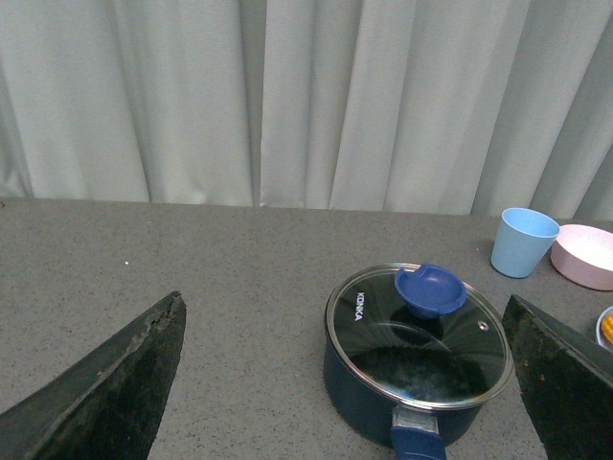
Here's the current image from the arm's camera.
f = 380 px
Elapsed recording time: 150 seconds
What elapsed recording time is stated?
The stated elapsed recording time is 150 seconds.
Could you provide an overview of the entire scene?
A brown-grey tabletop stands before a light grey curtain, and much of its left side is empty. A dark blue pot with a glass lid sits on the right, with a light blue cup and a pink container behind it and part of a dish holding something orange at the right edge. Two dark gripper fingers extend into view from the lower left and lower right.
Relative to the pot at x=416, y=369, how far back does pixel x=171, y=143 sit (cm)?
30.9 centimeters.
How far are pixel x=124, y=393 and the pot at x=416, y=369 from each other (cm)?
28.6 centimeters.
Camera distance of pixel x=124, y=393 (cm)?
7.2 centimeters.
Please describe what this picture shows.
The picture shows a robot gripper's view of a table holding a dark blue lidded pot and a few other items, with a pale curtain behind it.
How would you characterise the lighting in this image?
The lighting is soft and fairly even.
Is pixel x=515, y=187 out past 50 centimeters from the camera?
Yep.
